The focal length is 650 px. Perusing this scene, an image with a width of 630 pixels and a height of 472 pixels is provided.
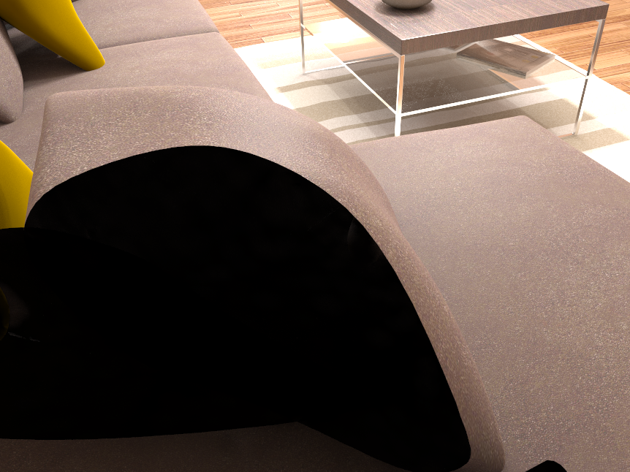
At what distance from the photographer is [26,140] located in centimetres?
174

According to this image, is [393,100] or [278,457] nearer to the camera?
[278,457]

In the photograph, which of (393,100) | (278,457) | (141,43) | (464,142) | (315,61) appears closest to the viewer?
(278,457)

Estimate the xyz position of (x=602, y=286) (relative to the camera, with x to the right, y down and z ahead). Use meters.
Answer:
(0.51, 0.09, 1.18)

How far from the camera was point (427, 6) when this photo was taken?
2.51 m

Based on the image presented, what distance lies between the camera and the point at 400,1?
95.3 inches

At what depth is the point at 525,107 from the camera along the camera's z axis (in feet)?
9.92

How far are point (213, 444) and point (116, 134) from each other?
0.48 metres

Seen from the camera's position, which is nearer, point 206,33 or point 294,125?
point 294,125

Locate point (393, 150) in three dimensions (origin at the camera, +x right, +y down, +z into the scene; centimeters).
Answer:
(20, -21, 163)

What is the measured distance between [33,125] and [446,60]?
1760 millimetres

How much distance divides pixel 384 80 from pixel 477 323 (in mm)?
1756

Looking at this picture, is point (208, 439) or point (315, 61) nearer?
point (208, 439)

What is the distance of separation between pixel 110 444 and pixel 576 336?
29.9 inches

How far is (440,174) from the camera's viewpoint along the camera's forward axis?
1.49 metres

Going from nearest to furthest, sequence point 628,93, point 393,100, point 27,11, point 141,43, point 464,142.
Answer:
point 464,142, point 27,11, point 141,43, point 393,100, point 628,93

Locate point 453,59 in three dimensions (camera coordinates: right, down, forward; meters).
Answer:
(0.60, -0.76, 2.83)

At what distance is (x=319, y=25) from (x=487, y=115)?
95 centimetres

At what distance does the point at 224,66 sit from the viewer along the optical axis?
210cm

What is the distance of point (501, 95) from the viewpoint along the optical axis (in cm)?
255

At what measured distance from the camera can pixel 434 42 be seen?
229 centimetres

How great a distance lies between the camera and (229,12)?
4.28 meters

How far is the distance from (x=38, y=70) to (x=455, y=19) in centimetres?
148
